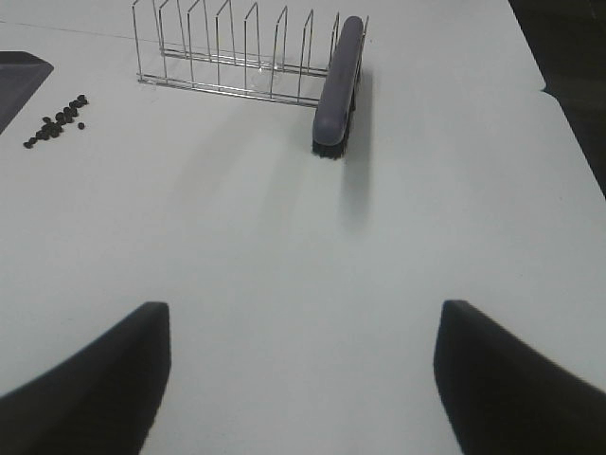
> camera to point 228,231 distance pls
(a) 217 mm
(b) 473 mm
(b)
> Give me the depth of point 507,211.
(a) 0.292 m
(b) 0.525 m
(b)
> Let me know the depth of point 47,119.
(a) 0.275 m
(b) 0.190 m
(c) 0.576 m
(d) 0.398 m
(c)
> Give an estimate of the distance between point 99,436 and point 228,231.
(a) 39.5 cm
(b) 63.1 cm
(a)
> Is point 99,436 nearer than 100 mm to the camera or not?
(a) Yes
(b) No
(a)
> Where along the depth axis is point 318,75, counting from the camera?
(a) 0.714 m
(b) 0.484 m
(a)
